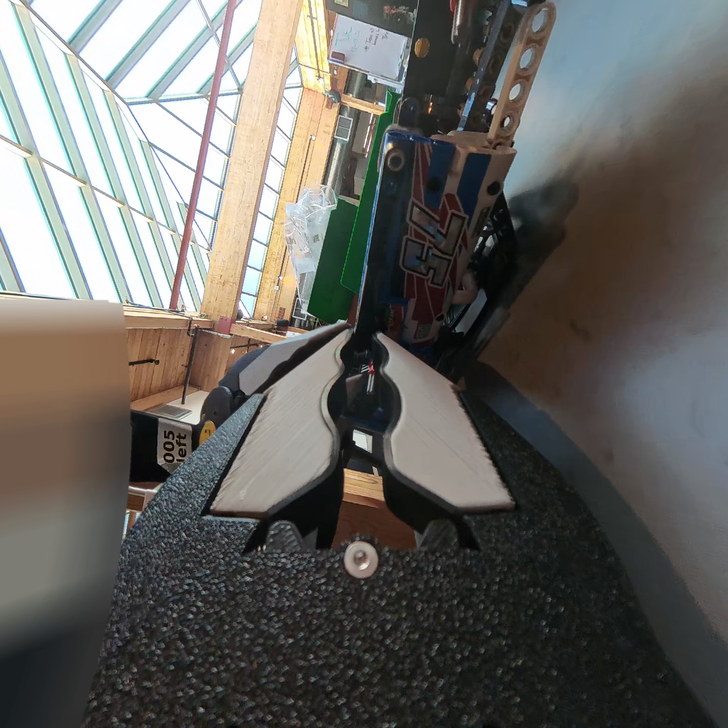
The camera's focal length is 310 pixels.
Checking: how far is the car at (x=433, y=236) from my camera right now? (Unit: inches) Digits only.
4.8
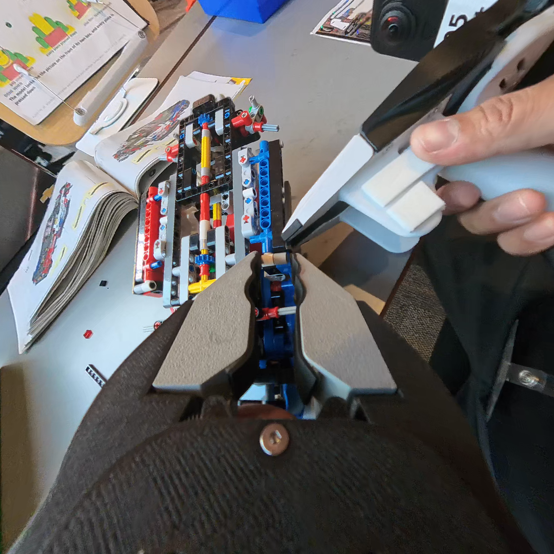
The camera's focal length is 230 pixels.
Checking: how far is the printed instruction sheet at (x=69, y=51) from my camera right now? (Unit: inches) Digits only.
15.4
